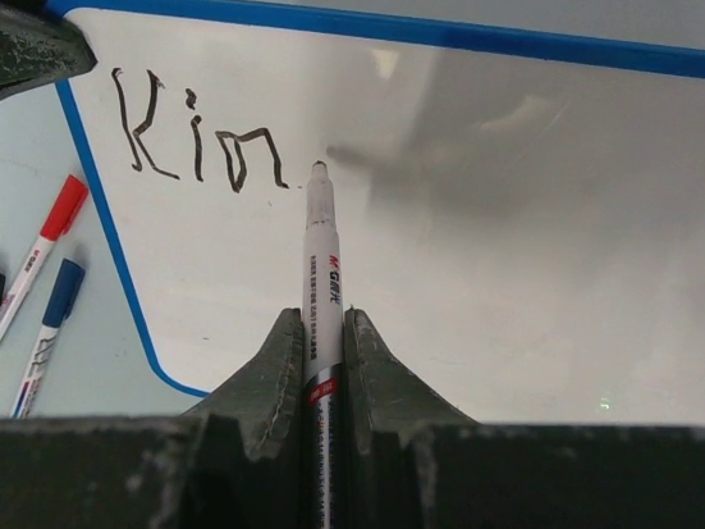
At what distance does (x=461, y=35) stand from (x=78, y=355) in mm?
297

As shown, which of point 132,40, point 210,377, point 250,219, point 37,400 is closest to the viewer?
point 132,40

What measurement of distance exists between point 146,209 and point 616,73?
0.169m

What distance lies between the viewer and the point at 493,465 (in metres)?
0.034

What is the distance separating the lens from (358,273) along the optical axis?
213 millimetres

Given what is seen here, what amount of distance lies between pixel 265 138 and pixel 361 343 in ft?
0.310

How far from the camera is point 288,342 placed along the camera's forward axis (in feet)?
0.372

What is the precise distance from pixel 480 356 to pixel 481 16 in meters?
0.213

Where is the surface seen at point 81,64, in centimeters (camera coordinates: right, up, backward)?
(-8.9, 6.5, -17.4)

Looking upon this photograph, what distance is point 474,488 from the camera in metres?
0.034

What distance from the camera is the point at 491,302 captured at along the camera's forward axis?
0.207m

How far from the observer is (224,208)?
0.676 feet

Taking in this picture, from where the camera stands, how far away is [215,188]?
0.201m

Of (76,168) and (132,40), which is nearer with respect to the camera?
(132,40)

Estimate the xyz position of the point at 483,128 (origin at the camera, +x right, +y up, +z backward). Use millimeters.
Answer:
(38, 40, -162)

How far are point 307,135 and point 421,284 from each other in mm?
72

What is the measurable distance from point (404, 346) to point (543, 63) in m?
0.128

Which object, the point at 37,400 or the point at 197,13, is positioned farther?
the point at 37,400

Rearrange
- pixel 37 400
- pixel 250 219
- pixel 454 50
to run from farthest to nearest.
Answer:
pixel 37 400
pixel 250 219
pixel 454 50

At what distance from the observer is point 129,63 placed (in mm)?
174

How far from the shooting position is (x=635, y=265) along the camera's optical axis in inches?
7.15

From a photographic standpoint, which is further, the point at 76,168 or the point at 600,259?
the point at 76,168

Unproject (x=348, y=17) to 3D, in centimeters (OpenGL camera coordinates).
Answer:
(-0.1, 6.7, -14.8)
